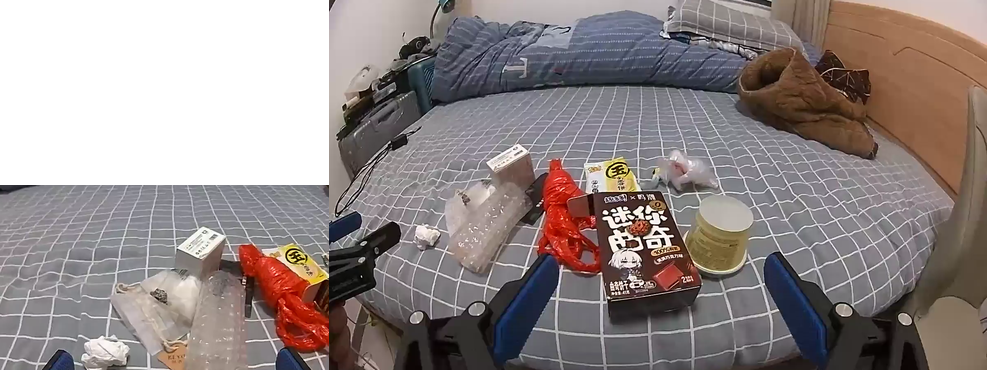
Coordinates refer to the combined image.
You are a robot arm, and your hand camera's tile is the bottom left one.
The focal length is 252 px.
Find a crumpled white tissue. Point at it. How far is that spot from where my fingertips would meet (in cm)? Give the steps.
Where the fingertips would meet: at (173, 349), depth ≈ 13.1 cm
Crumpled white tissue: at (106, 354), depth ≈ 24.4 cm
Forward = object depth - fingertip depth = 24.4 - 13.1 = 11.3 cm
Right of the fingertips ≈ -6.9 cm
Down from the fingertips ≈ 3.7 cm
Distance = √(forward² + right² + down²) = √(11.3² + (-6.9)² + 3.7²) = 13.7 cm
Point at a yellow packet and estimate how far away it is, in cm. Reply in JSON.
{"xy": [299, 261], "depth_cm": 40.5}
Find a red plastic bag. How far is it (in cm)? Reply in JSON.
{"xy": [291, 298], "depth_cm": 28.9}
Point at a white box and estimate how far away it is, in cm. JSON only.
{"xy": [200, 253], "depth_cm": 32.4}
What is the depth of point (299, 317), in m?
0.270
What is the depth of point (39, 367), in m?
0.258
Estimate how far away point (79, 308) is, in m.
0.326
